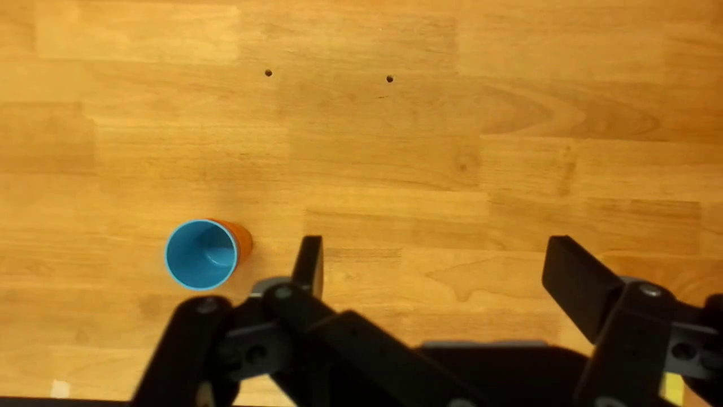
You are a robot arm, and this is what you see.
> With the gripper opened to 0.07 m, will the light blue cup near (197,258) fit between the fingers? True or false?
False.
> Next, the distance between the orange cup near (244,239) and the light blue cup near (197,258). [metres]
0.071
> Estimate how far from the lens the light blue cup near (197,258) is. [metres]
0.535
